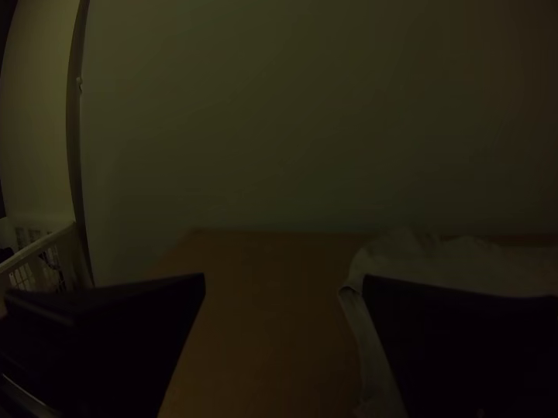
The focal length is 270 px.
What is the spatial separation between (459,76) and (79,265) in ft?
4.020

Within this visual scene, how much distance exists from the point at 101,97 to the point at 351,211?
0.698 metres

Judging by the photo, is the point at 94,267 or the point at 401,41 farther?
the point at 94,267

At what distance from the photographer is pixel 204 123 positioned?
555mm

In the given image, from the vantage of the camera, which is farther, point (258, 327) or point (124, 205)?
point (124, 205)

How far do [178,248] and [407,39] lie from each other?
67.9 cm

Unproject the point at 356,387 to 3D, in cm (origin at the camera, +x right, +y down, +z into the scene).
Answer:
(6.9, 16.3, 19.7)

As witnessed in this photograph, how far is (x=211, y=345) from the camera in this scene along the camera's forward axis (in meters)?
0.252

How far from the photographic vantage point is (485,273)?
0.360 meters

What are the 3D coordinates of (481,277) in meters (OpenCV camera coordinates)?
(0.343, 0.116, 0.347)

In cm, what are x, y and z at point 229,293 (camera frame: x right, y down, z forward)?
(-6.9, 11.7, 35.4)

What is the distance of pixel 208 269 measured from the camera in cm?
42.3

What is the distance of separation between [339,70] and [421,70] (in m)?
0.201

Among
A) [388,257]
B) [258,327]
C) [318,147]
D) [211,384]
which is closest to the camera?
[211,384]

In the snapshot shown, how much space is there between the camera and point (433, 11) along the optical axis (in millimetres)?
440

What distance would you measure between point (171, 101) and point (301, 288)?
48.7 cm

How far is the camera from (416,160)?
549 millimetres

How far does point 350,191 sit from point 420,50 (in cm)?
38.5

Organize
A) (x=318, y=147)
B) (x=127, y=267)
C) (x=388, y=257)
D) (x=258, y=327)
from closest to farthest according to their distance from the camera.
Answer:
(x=258, y=327)
(x=388, y=257)
(x=318, y=147)
(x=127, y=267)

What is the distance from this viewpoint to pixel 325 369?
221mm

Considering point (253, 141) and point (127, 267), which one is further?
point (127, 267)

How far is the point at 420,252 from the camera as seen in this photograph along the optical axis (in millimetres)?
464

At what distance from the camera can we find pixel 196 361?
22.9 cm
